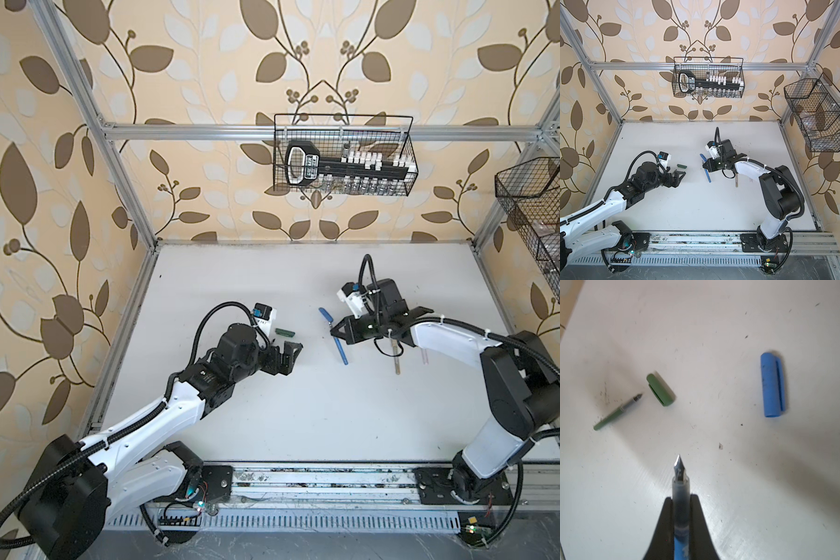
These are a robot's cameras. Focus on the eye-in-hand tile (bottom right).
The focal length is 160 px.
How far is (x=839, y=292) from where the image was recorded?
0.151 meters

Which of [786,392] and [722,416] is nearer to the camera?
[786,392]

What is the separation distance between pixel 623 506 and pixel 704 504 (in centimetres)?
12.9

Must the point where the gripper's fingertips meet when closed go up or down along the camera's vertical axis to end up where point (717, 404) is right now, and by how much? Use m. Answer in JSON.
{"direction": "up", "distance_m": 0.065}

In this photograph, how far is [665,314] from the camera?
239 mm

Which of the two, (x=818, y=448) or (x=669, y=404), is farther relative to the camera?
(x=669, y=404)

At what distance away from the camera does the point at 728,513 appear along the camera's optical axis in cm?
16.1

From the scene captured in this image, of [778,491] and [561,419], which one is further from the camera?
[561,419]

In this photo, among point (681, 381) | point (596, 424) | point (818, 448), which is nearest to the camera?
point (818, 448)

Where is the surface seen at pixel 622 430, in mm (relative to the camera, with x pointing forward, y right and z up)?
(243, -129, -16)

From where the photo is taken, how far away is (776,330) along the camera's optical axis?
0.168 meters

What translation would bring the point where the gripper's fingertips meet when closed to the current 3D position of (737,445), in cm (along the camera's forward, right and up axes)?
(7.2, 5.1, 2.4)

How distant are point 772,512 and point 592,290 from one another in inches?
22.22

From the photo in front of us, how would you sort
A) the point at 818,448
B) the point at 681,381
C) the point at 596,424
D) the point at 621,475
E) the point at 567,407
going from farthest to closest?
the point at 567,407 → the point at 596,424 → the point at 621,475 → the point at 681,381 → the point at 818,448

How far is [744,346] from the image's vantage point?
0.586ft

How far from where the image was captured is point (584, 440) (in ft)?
0.933

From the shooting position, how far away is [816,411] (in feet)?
0.477

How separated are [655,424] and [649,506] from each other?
0.101 metres

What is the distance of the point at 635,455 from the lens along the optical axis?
223 mm

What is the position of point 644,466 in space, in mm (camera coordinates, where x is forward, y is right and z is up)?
(212, -78, -61)

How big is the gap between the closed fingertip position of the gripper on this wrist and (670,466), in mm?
104

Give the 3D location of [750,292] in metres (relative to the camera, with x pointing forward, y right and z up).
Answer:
(0.185, 0.057, 0.137)

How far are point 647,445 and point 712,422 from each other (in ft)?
0.326

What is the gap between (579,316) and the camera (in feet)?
1.248

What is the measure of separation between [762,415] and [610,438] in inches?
9.22

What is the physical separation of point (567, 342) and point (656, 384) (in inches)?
15.33

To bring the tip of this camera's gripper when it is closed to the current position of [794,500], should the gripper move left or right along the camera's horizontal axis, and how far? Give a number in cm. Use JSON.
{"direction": "right", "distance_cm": 9.0}
